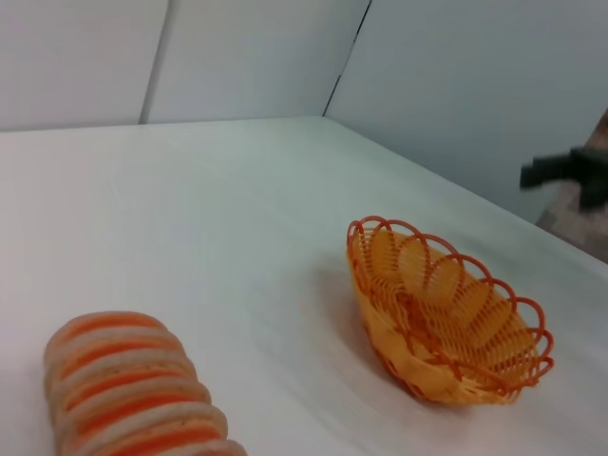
Which is nearer to us in this shot, the spot at pixel (209, 44) or the spot at pixel (127, 43)? the spot at pixel (127, 43)
Between the spot at pixel (598, 337) and the spot at pixel (146, 254), which is at greater depth? the spot at pixel (598, 337)
How distant is the spot at pixel (598, 337) from the spot at pixel (296, 439)? 14.8 inches
depth of the spot at pixel (502, 39) 31.5 inches
Would you say the spot at pixel (546, 104) sits under 60 inches away from the camera? yes
How far back from the lens is the spot at pixel (296, 439)? 11.3 inches
how far is the spot at pixel (502, 39) from the spot at pixel (146, 254) in real life 24.8 inches
